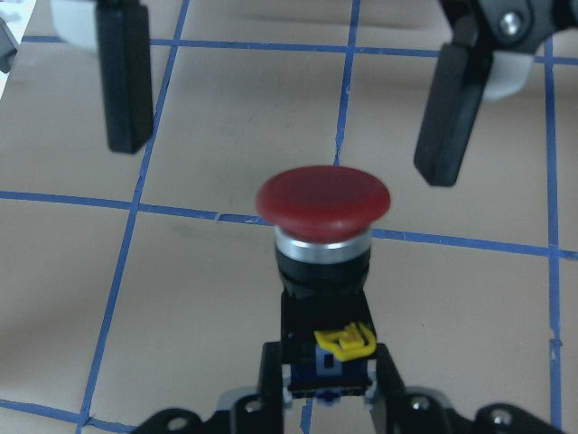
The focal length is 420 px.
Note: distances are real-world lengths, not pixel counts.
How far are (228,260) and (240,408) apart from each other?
37.3 cm

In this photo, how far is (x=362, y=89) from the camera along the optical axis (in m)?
0.52

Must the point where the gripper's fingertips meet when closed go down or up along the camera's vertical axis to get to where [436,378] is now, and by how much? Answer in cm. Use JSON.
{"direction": "down", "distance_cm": 10.5}

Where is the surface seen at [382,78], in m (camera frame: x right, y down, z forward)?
(0.112, -0.173, 0.523)

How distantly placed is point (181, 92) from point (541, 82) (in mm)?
447

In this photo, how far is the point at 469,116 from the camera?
115 millimetres

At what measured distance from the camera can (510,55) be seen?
10.1cm

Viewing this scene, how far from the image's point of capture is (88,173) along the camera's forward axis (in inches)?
20.97

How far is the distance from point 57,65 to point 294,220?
24.30 inches

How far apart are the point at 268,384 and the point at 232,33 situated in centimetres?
53.7

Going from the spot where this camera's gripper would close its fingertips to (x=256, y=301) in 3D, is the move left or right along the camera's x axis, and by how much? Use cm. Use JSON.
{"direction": "left", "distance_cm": 5.2}

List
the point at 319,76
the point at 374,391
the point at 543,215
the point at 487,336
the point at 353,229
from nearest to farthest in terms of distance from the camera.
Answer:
1. the point at 353,229
2. the point at 374,391
3. the point at 487,336
4. the point at 543,215
5. the point at 319,76

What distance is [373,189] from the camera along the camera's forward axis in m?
0.12

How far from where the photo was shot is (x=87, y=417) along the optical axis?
44.9 cm

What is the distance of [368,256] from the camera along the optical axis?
0.400 ft

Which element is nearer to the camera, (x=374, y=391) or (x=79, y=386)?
(x=374, y=391)

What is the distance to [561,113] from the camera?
0.49 m

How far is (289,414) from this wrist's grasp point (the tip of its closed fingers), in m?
0.30

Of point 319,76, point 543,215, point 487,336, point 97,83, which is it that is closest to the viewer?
point 487,336

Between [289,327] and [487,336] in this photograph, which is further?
[487,336]

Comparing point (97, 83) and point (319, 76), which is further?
point (97, 83)

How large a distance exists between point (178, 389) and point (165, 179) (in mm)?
244

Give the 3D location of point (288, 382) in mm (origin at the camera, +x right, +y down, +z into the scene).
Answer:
(-1, 51, 130)

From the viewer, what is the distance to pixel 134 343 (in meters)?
0.47

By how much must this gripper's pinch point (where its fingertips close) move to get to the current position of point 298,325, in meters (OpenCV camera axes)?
(-0.010, -0.025, -0.034)

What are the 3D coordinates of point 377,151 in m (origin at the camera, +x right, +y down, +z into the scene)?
(0.101, -0.077, 0.497)

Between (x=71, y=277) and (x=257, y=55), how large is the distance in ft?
1.19
